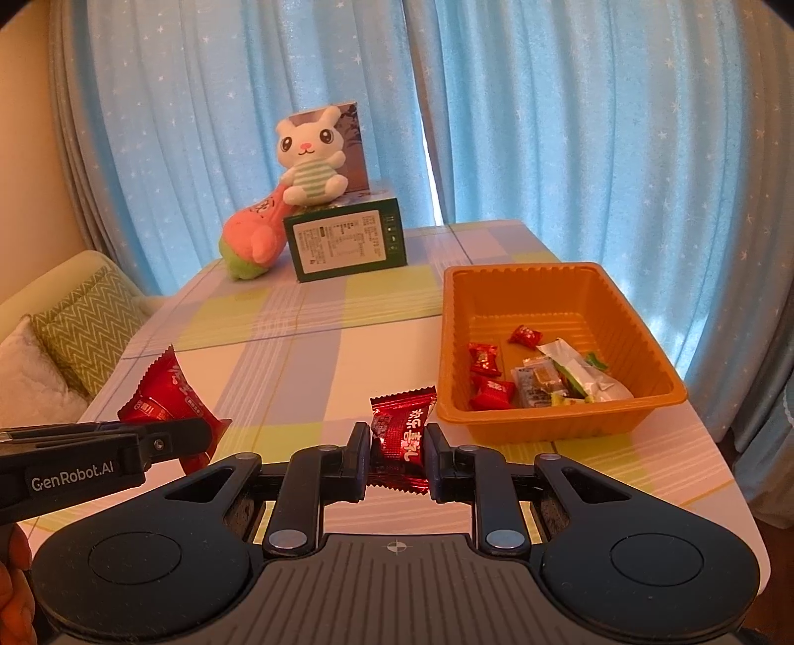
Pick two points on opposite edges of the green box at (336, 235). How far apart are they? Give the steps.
True size ≈ 20.2 cm
Edge pixels: (289, 244), (401, 223)
Size in pixels = √((401 − 289)² + (244 − 223)²) = 114 px
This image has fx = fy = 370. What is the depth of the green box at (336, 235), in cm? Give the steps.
Distance = focal length × true size ÷ size in pixels = 370 × 20.2 ÷ 114 = 65.6 cm
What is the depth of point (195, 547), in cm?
5.0
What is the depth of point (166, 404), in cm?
16.4
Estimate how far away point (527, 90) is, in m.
0.666
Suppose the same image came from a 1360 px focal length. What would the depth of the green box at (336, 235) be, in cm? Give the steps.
Distance = focal length × true size ÷ size in pixels = 1360 × 20.2 ÷ 114 = 241.0 cm
